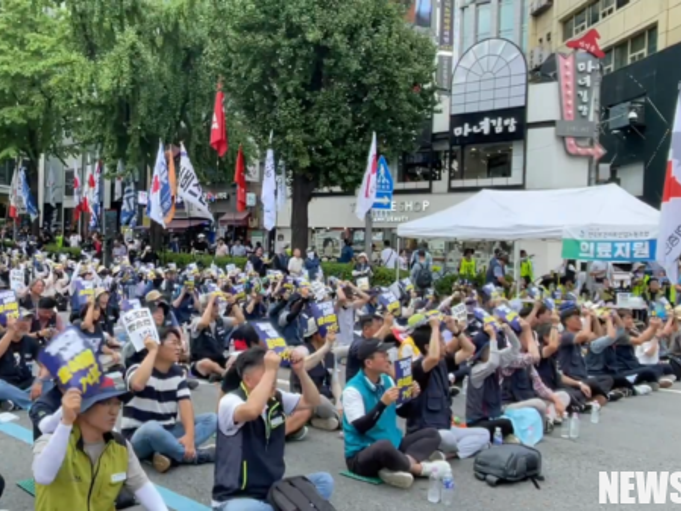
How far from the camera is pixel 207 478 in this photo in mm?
6037

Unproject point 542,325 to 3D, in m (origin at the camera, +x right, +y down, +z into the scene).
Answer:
(2.28, 0.79, 8.38)

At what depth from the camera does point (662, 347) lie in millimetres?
12284

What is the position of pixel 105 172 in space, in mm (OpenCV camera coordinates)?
(-9629, -3416, 30061)

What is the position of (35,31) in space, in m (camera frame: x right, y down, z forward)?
(-12.39, -9.12, 29.79)

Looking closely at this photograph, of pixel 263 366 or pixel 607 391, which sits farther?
pixel 607 391

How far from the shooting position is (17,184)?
28.1m

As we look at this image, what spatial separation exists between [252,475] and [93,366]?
1331mm

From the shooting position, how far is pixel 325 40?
834 inches

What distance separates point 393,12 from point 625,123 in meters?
12.9

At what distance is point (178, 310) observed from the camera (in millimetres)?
12168

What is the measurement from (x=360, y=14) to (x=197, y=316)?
12.4m

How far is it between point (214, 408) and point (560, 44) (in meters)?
35.0

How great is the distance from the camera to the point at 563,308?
10.2m

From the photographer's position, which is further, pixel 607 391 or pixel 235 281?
pixel 235 281

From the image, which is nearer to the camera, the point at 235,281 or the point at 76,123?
the point at 235,281

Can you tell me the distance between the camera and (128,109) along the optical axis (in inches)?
1028

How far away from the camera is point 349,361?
657cm

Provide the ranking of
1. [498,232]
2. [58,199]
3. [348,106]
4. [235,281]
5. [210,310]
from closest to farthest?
[210,310] → [235,281] → [498,232] → [348,106] → [58,199]

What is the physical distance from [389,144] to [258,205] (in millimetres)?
17049

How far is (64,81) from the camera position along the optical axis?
25545 millimetres

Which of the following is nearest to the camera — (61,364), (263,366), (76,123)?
(61,364)

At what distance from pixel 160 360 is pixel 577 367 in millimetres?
5450
